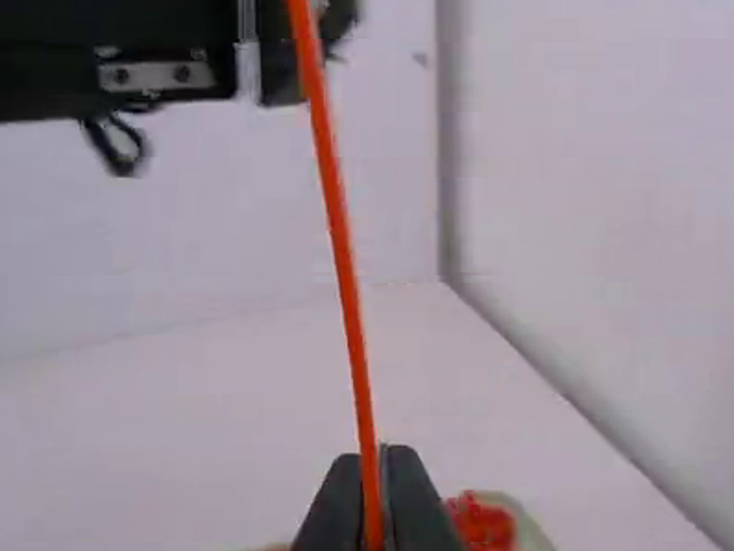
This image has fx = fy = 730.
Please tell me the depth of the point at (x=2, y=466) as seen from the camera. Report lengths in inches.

26.9

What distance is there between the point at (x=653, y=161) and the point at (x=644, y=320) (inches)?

5.6

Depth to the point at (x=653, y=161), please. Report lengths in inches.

23.5

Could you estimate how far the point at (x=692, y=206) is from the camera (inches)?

22.1

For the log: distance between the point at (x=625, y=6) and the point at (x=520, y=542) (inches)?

17.5

